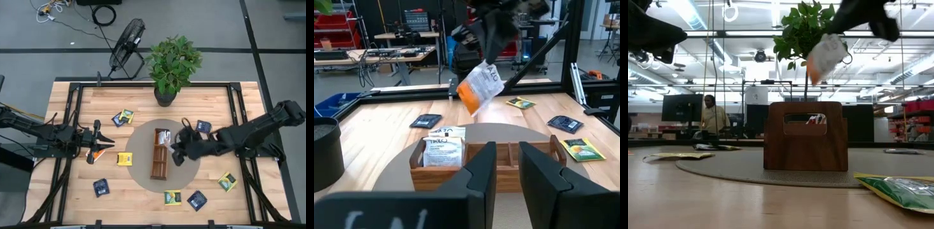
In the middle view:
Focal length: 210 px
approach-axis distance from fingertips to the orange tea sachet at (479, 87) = 21.8 cm.
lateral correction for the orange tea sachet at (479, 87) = Left.
